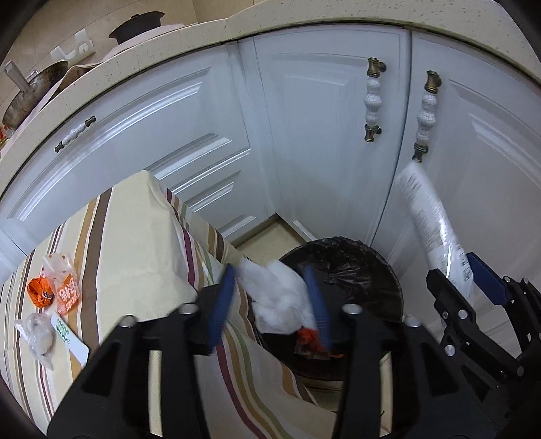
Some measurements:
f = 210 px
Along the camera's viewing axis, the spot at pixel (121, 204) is 23.3 cm out.
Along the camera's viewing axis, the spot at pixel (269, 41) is 30.4 cm out.
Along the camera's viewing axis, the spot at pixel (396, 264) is 37.1 cm out.
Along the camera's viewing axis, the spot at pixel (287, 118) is 42.4 cm out.
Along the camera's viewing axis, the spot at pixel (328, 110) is 31.2 cm out.
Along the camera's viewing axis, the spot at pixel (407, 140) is 22.3 cm out.
